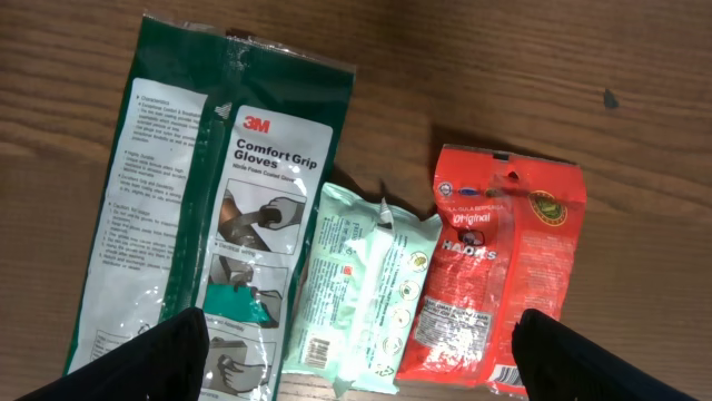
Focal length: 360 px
Q: Suppose a robot labels objects in order along a horizontal pass, and the barcode seen at (317,350) gets a later label than the red snack pack seen at (510,196). Did it start at the left or right?
A: right
Q: Suppose the barcode seen at (317,350) was accidentally set down in the red snack pack seen at (510,196)'s spot. To return it, should it go right or left in this view?
A: left
